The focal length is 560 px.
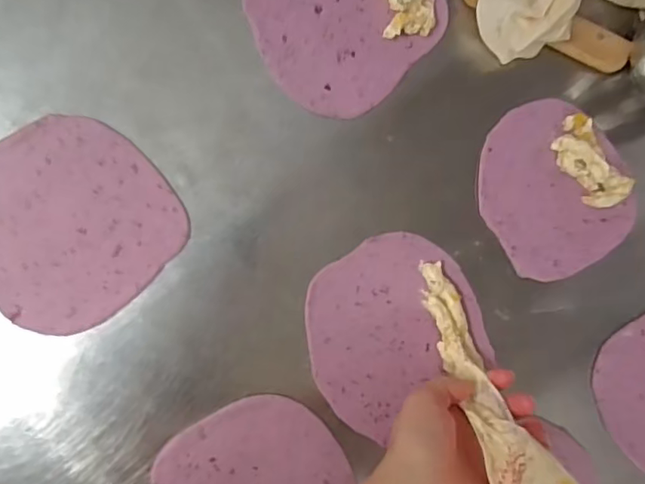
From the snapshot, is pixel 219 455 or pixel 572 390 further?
pixel 572 390

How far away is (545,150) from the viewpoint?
1.492 feet

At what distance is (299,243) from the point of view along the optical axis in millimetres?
425

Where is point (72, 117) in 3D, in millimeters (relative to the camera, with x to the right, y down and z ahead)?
(-179, -90, 393)

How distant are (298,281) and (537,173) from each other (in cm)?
21.5

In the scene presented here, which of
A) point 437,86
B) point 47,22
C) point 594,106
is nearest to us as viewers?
point 47,22

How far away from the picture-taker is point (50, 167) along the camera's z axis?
391 millimetres

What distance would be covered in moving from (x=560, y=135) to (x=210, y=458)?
0.374m

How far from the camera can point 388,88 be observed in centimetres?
43.0

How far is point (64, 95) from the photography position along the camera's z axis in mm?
392

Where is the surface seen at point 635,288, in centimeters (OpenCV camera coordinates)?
(27.0, 4.0, 48.4)

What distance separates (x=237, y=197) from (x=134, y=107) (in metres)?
0.098

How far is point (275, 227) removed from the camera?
1.382ft

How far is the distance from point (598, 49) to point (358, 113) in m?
0.210

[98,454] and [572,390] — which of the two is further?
[572,390]

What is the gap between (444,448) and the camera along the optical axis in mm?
355

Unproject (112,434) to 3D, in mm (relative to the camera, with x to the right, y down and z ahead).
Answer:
(-154, 141, 411)

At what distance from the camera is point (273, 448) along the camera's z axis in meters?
0.420

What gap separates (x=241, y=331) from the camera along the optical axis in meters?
0.419

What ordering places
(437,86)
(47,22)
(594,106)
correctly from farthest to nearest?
1. (594,106)
2. (437,86)
3. (47,22)

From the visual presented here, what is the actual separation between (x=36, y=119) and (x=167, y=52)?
104 mm

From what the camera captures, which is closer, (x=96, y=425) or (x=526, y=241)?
(x=96, y=425)

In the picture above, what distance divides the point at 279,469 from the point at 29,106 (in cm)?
32.1
